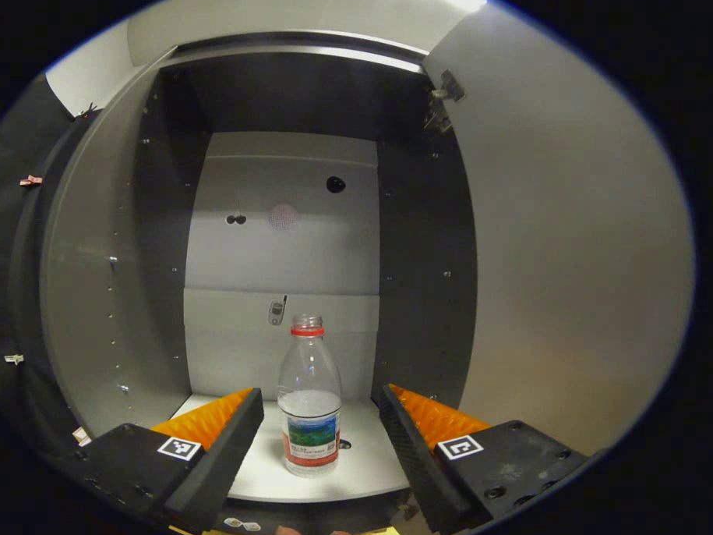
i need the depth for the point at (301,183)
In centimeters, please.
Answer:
around 43.2 cm
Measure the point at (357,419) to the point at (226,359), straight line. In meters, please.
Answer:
around 0.256 m
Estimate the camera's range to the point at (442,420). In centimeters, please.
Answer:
around 9.4 cm
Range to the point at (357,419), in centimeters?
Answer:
around 35.4 cm
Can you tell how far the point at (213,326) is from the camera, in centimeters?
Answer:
around 35.4 cm
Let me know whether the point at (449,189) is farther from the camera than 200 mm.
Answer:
yes
